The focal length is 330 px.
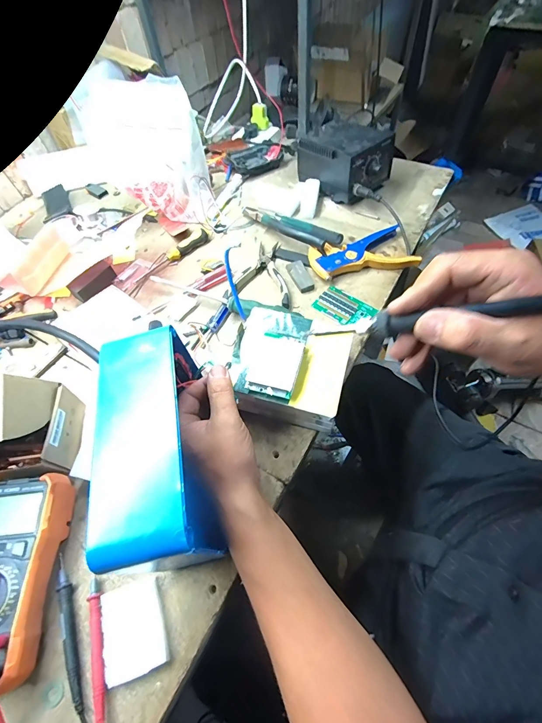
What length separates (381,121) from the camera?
1709 millimetres

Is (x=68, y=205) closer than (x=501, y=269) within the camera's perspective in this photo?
No

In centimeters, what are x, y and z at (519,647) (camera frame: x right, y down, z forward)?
(18.9, 21.8, 25.0)

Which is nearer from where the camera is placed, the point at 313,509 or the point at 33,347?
the point at 33,347

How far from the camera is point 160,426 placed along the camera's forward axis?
0.26m

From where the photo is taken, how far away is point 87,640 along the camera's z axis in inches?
12.27

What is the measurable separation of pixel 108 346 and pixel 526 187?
2170 mm

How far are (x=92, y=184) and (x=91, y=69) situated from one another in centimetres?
26.5

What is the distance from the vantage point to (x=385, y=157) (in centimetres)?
59.1

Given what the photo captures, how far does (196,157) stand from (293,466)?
543 millimetres

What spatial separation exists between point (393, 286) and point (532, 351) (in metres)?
0.30

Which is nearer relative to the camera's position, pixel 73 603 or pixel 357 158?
pixel 73 603

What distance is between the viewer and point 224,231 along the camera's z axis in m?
0.60

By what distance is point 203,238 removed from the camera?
58.2 centimetres

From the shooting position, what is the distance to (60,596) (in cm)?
32.5

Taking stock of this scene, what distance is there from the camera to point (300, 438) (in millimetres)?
394

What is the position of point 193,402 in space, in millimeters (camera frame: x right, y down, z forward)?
(-81, 43, 346)

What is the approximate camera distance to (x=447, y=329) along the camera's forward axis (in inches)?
8.77

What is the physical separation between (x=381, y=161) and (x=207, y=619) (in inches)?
28.01

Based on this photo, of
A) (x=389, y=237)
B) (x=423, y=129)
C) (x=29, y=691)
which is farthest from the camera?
(x=423, y=129)

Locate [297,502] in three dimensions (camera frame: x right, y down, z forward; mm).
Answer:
(78, 426, 987)

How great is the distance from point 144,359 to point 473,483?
0.47 m

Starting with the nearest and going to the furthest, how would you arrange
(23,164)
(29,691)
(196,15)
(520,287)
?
(520,287), (29,691), (23,164), (196,15)
